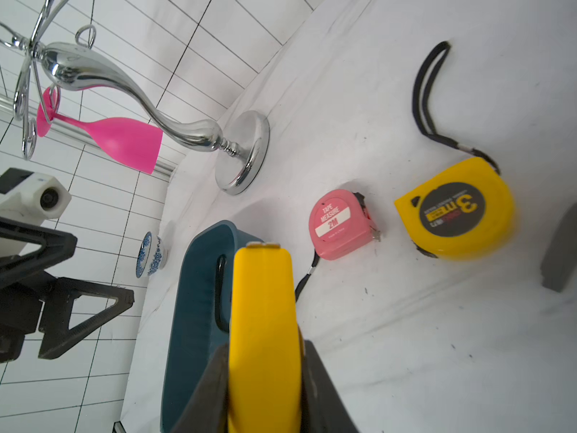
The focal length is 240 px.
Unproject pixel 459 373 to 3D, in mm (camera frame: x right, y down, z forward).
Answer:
(105, 91, 163)

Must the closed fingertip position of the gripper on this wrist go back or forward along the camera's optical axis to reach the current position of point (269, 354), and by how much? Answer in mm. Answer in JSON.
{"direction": "back", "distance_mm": 24}

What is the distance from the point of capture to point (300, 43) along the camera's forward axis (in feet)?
1.37

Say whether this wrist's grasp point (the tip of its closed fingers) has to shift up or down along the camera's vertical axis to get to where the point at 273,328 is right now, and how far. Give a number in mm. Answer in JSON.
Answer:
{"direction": "up", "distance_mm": 19}

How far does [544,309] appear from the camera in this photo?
14.6 centimetres

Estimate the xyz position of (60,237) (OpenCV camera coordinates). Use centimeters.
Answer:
(-18.3, 1.6, 17.6)

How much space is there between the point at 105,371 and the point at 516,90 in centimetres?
93.0

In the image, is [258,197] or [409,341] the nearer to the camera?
[409,341]

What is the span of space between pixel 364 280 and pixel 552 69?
18.0 centimetres

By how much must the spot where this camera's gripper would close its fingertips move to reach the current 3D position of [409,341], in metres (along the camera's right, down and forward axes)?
(0.096, 0.034, 0.091)

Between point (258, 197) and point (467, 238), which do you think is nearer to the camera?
point (467, 238)

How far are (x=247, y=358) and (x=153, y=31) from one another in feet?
1.97

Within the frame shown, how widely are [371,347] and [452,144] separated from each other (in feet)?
0.52

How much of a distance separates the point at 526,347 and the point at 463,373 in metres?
0.04

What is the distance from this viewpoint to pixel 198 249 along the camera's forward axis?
1.206ft

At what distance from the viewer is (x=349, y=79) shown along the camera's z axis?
30.6 cm

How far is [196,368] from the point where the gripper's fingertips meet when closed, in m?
0.31

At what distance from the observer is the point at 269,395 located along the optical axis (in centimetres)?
6.7

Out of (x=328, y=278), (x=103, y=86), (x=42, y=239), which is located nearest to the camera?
(x=42, y=239)

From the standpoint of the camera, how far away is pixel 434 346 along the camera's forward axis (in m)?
0.17

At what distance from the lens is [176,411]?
300 mm

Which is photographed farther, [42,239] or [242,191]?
[242,191]

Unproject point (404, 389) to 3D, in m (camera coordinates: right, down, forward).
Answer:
(0.080, 0.114, 0.180)

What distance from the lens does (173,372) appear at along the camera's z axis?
315mm

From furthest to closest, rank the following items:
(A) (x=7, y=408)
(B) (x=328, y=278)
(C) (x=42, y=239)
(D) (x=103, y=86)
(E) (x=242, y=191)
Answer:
(A) (x=7, y=408) → (E) (x=242, y=191) → (D) (x=103, y=86) → (B) (x=328, y=278) → (C) (x=42, y=239)

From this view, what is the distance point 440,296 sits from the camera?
181 millimetres

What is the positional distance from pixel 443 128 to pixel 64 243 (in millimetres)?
319
